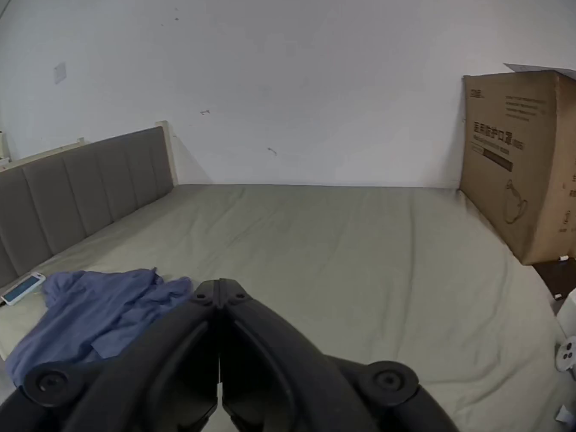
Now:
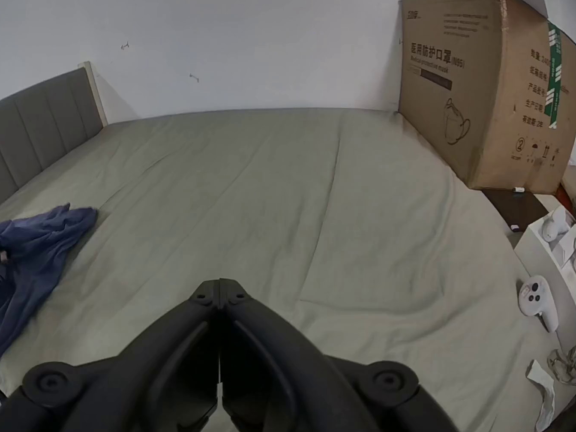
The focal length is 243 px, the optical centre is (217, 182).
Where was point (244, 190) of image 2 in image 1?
[335, 276]
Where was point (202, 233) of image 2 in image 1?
[303, 317]
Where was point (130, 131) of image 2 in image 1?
[206, 197]
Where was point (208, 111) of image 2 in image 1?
[282, 184]
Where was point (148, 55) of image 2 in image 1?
[228, 123]
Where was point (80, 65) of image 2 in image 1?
[158, 123]
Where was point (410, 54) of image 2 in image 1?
[473, 133]
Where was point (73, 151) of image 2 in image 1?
[145, 207]
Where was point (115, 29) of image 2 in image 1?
[196, 93]
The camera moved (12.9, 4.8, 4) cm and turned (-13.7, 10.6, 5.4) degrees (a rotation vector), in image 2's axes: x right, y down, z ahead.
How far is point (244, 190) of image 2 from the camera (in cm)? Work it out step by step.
Same point in image 1: (335, 276)
Lens distortion: too large to triangulate
Depth by eye ~ 53.0 cm
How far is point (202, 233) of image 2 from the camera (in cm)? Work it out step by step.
Same point in image 1: (303, 317)
Lens distortion: too large to triangulate
Depth by eye ~ 43.8 cm
